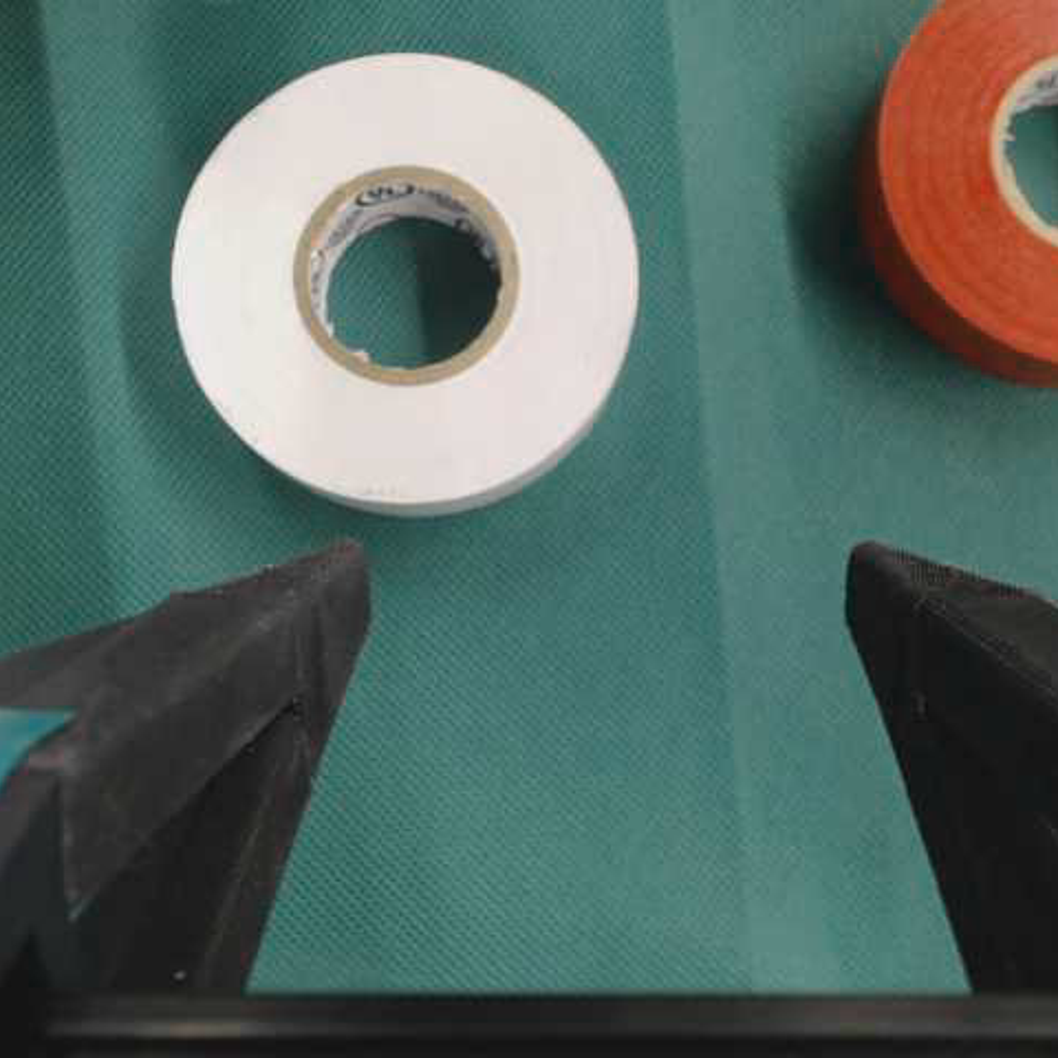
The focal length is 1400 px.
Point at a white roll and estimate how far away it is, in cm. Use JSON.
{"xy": [375, 142], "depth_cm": 23.0}
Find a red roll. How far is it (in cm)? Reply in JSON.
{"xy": [1045, 307], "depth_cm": 23.1}
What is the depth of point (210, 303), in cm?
22.7
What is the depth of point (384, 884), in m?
0.235
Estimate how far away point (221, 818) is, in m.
0.136
